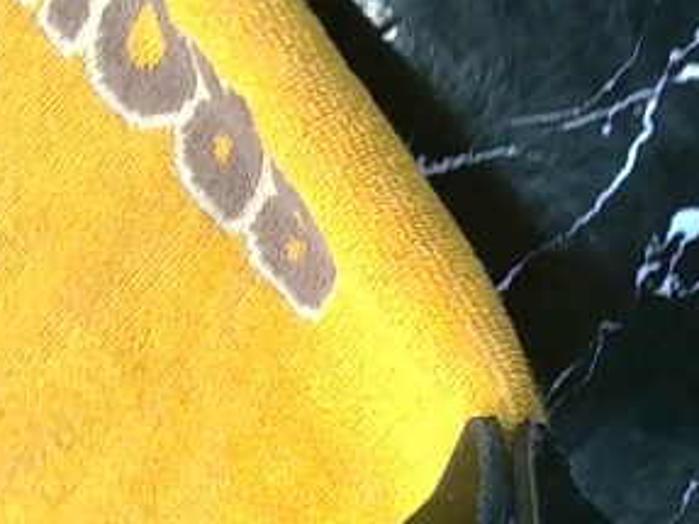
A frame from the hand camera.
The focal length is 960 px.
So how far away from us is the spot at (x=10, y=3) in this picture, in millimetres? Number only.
214
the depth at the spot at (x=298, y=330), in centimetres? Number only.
19.7
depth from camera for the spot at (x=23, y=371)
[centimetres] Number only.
22.4
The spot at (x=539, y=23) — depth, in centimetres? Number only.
18.7
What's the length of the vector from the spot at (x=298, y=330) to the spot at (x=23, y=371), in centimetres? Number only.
6.8
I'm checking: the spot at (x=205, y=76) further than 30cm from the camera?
nope
